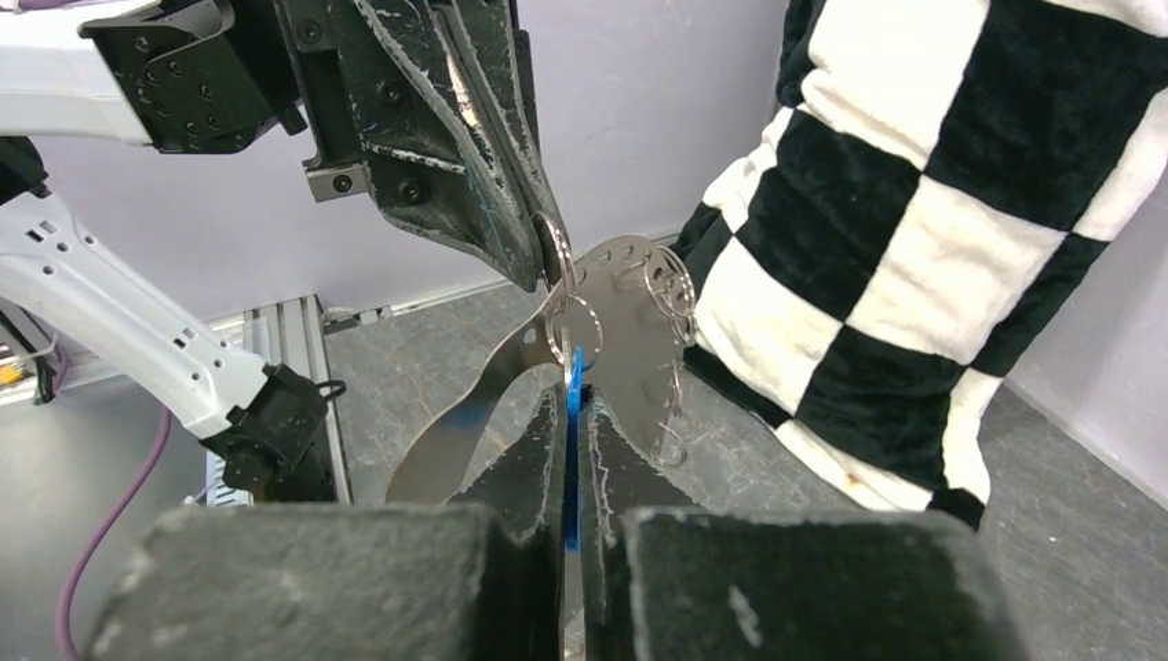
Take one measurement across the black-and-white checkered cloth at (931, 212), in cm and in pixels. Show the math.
Actual span ≈ 31.9 cm
Endpoints: (763, 132), (1078, 283)
Span in the image = √((1078 − 763)² + (283 − 132)²) = 349 px
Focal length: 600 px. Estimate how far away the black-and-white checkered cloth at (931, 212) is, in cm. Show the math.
Depth = focal length × actual span ÷ span in the image = 600 × 31.9 ÷ 349 = 54.8 cm
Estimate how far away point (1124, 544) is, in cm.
53.3
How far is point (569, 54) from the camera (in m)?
0.733
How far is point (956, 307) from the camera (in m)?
0.516
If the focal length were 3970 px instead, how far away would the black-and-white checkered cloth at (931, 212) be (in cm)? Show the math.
Depth = focal length × actual span ÷ span in the image = 3970 × 31.9 ÷ 349 = 362.9 cm
